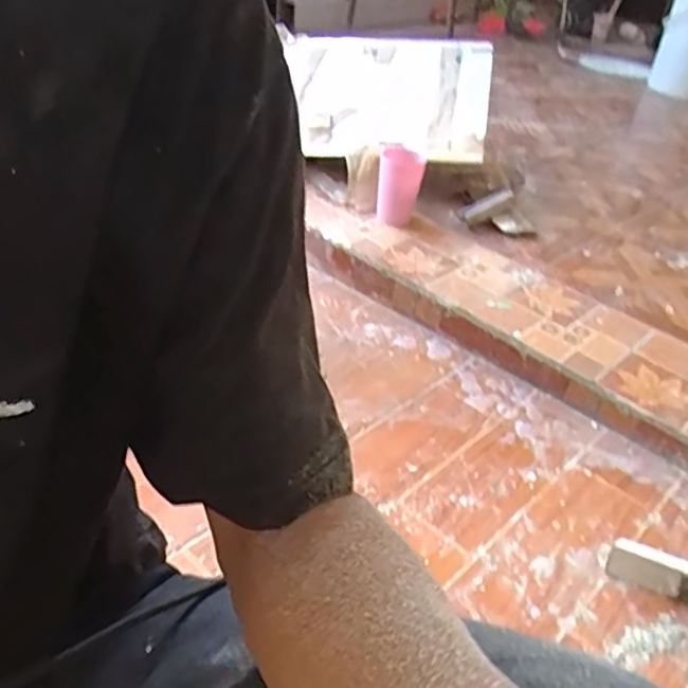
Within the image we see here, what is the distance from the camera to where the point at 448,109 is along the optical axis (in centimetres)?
132.3

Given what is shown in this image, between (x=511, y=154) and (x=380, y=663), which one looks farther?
(x=511, y=154)

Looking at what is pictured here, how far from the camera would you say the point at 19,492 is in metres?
0.239

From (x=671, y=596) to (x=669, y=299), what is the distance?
1.896 feet

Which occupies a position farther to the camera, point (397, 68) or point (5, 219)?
point (397, 68)

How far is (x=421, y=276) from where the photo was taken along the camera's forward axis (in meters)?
1.016

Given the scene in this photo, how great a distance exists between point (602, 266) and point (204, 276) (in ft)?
3.305

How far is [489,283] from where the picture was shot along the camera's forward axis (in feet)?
3.380

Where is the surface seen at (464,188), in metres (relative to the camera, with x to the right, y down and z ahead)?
(0.237, -0.306, 1.271)

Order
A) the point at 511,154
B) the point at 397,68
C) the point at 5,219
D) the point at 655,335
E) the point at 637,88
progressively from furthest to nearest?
the point at 637,88 > the point at 511,154 > the point at 397,68 > the point at 655,335 > the point at 5,219

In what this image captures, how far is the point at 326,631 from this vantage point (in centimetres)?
23.1

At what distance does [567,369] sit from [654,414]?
116 millimetres

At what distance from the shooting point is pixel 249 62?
20.6 centimetres

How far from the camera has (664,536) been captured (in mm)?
690

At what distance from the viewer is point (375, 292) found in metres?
1.046

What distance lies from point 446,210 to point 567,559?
2.433ft

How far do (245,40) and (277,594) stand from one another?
20.5 centimetres

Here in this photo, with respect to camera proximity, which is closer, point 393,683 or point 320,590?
point 393,683

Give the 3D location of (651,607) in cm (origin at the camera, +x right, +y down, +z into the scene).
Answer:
(29.1, 24.9, 60.9)

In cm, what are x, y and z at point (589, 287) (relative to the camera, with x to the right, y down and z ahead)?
(39.4, -9.1, 103.7)

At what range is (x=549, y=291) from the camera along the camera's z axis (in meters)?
1.007

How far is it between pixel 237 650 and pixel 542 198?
132.5 centimetres

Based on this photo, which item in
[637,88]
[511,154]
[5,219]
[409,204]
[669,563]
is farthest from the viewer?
[637,88]
